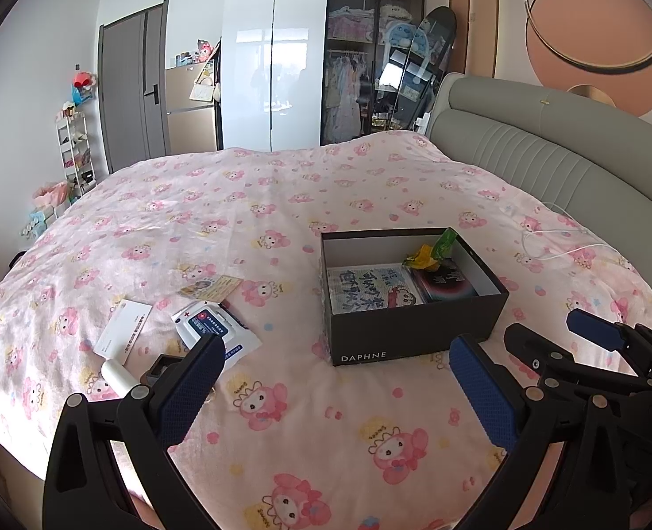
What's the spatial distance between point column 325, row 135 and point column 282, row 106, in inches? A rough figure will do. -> About 17 in.
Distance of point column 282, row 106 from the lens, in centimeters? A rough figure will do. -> About 179 cm.
